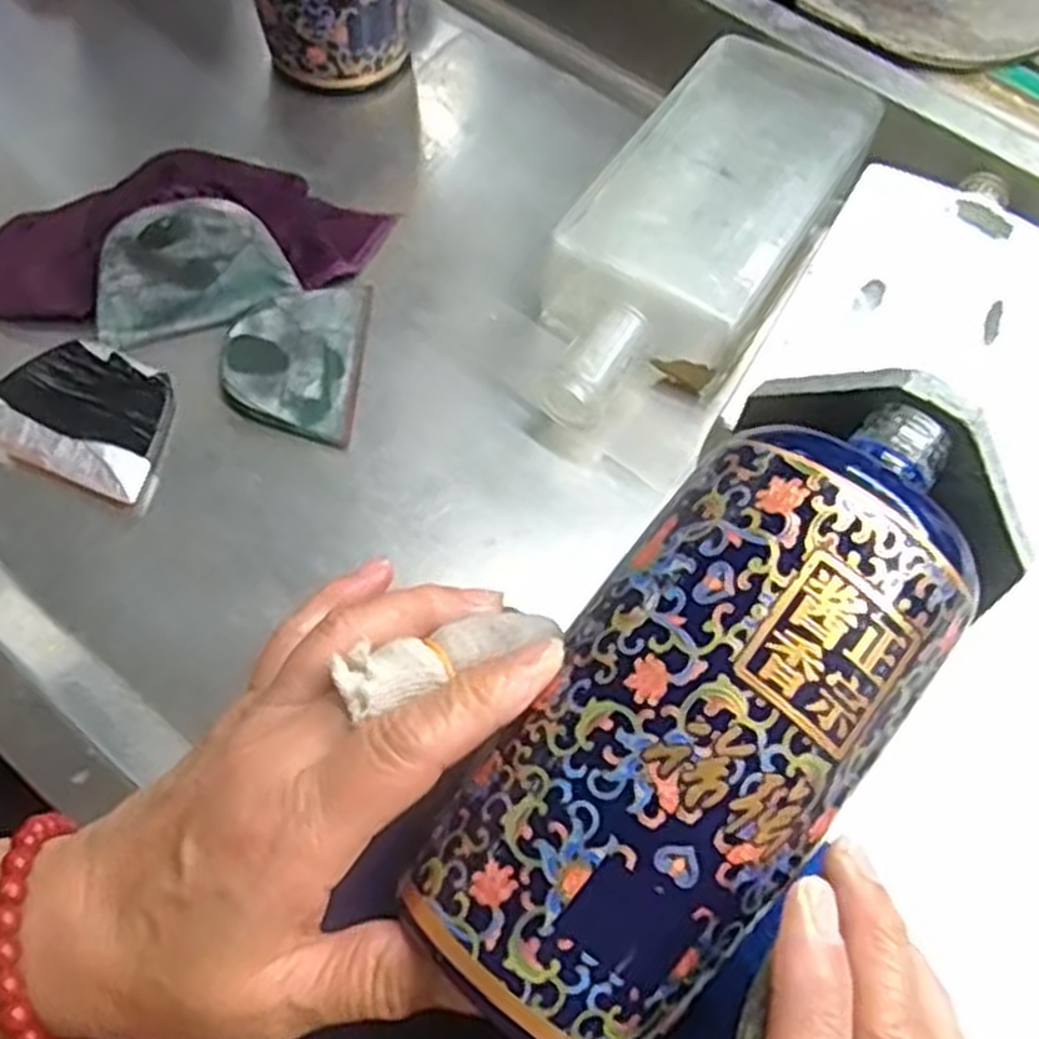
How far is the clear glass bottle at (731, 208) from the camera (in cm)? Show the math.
Opposite edges: (802, 60), (558, 424)
Actual span ≈ 19.8 cm
Span in pixels = √((802 − 558)² + (424 − 60)²) = 438 px
Focal length ≈ 980 px
Depth = focal length × actual span ÷ span in pixels = 980 × 19.8 ÷ 438 = 44.3 cm
